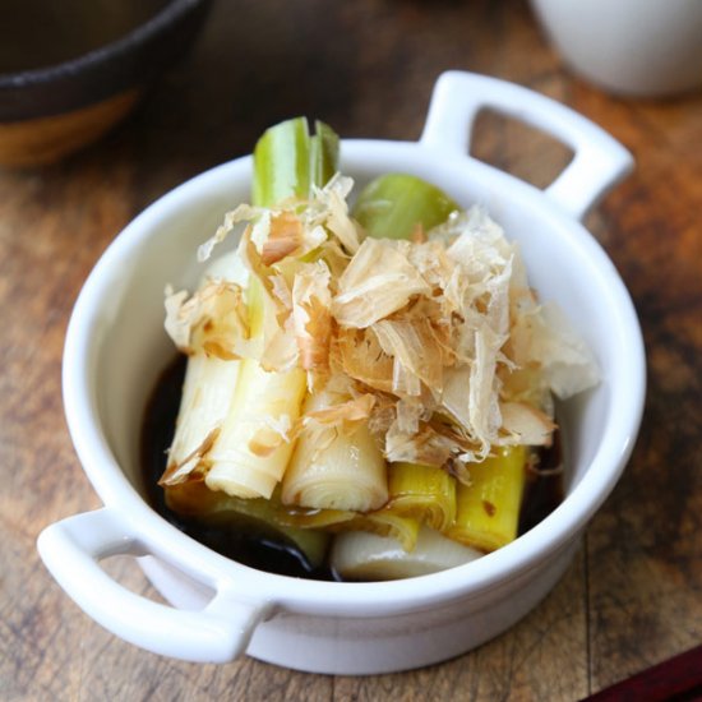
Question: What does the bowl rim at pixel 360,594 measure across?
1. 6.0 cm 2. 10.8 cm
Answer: 2.

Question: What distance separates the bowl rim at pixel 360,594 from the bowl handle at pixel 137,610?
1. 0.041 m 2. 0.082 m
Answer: 1.

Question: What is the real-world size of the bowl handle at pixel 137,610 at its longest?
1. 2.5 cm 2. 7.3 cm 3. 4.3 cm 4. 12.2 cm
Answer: 3.

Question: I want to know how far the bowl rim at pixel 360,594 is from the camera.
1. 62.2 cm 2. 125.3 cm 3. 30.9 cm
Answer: 3.

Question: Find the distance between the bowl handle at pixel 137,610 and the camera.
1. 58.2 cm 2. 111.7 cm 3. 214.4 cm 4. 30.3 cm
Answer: 4.

